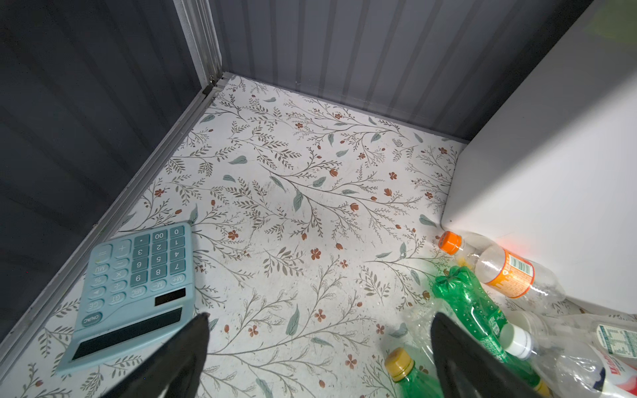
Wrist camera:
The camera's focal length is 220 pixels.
Q: Seen from the reverse side of a transparent slide of this photo, which side of the calculator @ (138, 293) is the yellow-capped green bottle @ (416, 384) on: right or left?
[A] left [B] right
A: A
Q: If this photo were rotated 180 degrees, would the yellow-capped green bottle @ (416, 384) end up to the left or right of the barcoded bottle @ (521, 278)?
[A] left [B] right
A: B
Q: To widen the gap between the barcoded bottle @ (521, 278) and the calculator @ (138, 293) by nudging only the calculator @ (138, 293), which side of the calculator @ (138, 293) do you touch, left or right, in the camera's view?
[A] left [B] right
A: B
